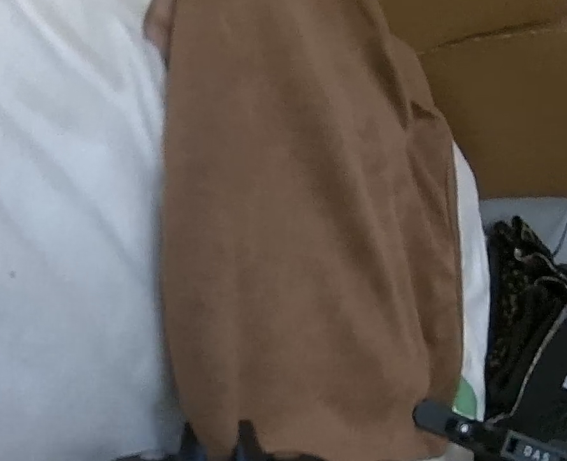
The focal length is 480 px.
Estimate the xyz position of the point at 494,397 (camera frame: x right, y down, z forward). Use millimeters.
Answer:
(232, 166, 448)

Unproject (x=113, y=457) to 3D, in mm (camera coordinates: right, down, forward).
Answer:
(-50, 66, 121)

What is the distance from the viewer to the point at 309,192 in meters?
0.21

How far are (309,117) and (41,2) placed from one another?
0.12m

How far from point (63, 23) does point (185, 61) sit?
4.9cm

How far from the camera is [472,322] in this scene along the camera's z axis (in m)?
0.46

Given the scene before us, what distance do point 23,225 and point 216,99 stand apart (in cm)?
8.9

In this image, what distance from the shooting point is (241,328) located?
6.28 inches

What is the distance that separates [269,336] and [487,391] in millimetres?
389

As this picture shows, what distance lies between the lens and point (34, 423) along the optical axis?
0.10m

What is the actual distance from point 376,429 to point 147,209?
171 mm

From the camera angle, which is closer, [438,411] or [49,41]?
[49,41]

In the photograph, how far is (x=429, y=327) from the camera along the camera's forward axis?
31.0 centimetres

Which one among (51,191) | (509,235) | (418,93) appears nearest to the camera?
(51,191)

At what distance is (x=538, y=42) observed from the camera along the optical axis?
396 mm

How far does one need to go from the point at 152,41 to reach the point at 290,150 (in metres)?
0.07

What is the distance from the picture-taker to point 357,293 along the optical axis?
22.2 centimetres

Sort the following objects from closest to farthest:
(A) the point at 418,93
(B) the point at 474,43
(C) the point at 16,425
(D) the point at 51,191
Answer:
(C) the point at 16,425 < (D) the point at 51,191 < (A) the point at 418,93 < (B) the point at 474,43

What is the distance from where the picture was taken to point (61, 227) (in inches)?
4.88

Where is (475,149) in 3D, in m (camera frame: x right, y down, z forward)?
(0.232, -0.105, 0.533)

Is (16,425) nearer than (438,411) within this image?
Yes

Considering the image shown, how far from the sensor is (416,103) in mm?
354

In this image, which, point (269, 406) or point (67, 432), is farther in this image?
point (269, 406)
